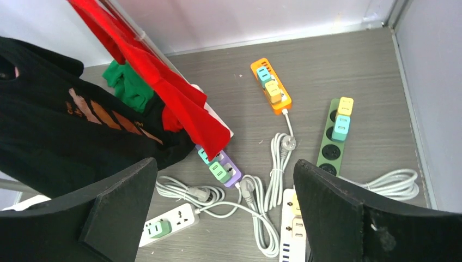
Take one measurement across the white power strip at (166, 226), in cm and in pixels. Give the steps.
True size ≈ 5.2 cm
Edges: (161, 214), (170, 235)
Size in pixels = √((170 − 161)² + (235 − 214)²) = 23 px
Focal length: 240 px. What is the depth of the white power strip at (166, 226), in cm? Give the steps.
Distance = focal length × true size / size in pixels = 240 × 5.2 / 23 = 54.3 cm
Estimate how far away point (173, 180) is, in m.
0.607
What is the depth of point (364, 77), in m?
0.580
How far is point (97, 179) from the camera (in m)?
0.376
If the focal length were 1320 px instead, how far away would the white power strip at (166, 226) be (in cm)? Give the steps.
Distance = focal length × true size / size in pixels = 1320 × 5.2 / 23 = 298.4 cm
